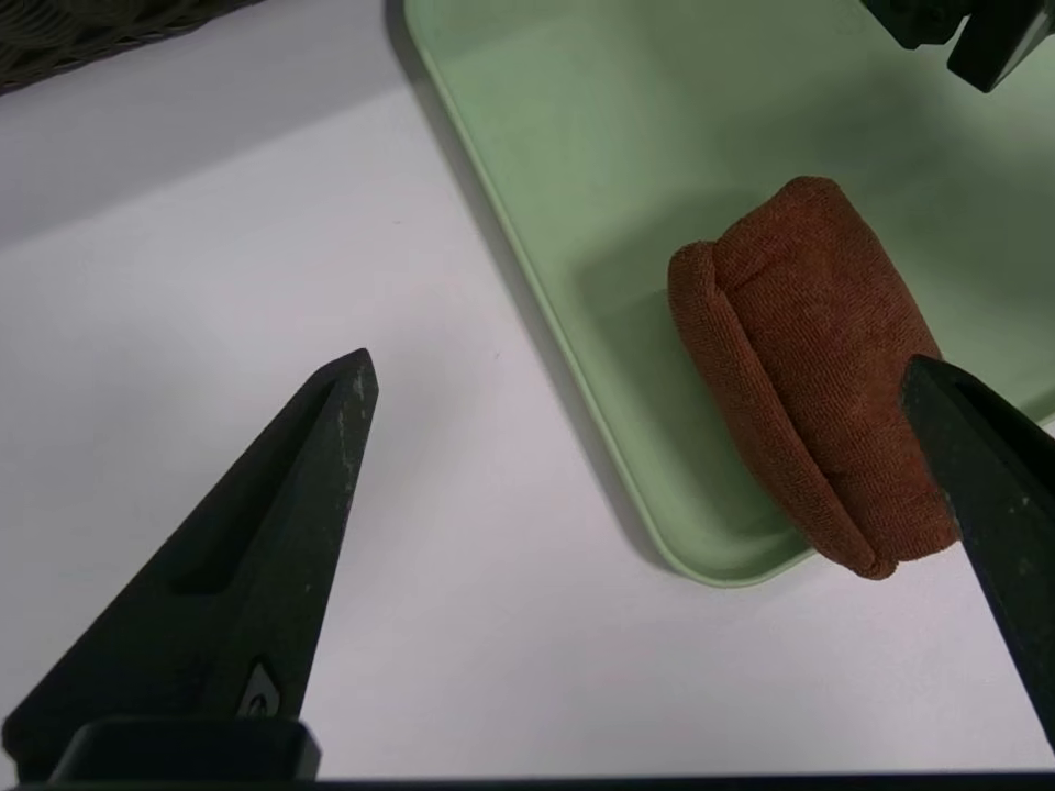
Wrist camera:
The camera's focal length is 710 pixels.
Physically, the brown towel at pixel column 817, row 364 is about twelve centimetres in length.
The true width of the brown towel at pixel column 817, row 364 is seven centimetres.
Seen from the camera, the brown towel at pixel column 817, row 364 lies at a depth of twenty-two centimetres.
